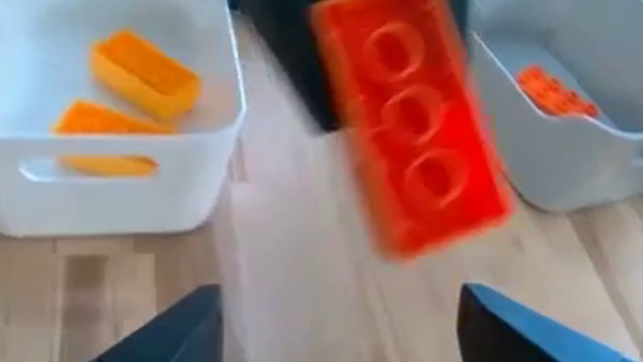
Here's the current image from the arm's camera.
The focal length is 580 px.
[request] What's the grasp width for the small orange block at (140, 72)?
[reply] 37 mm
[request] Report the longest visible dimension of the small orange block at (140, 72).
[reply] 71 mm
